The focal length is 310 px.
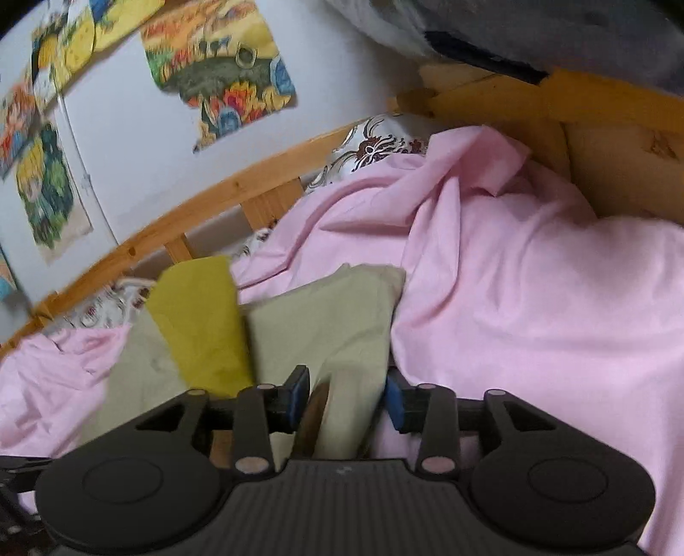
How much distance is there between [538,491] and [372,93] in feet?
2.17

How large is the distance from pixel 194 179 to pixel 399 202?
0.53 metres

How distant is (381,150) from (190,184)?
1.467ft

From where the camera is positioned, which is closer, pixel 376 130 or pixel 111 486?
pixel 111 486

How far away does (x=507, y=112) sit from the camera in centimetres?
25.8

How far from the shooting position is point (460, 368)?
149 mm

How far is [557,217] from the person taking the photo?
19.4cm

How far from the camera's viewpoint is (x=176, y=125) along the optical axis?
52.6cm

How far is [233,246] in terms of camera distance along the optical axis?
0.61 meters

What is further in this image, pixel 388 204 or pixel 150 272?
pixel 150 272

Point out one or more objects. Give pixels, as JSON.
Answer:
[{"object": "beige garment", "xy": [342, 342]}, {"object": "board", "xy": [619, 170]}]

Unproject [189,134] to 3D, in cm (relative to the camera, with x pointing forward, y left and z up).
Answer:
(53.9, 33.1, 34.5)

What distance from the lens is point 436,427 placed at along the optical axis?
73 mm

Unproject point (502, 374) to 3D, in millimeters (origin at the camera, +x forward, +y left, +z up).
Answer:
(137, -75, -36)

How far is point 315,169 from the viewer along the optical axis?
53.0cm

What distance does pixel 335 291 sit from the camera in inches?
8.82

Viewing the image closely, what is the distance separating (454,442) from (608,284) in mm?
158

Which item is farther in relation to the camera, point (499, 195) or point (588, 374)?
point (499, 195)
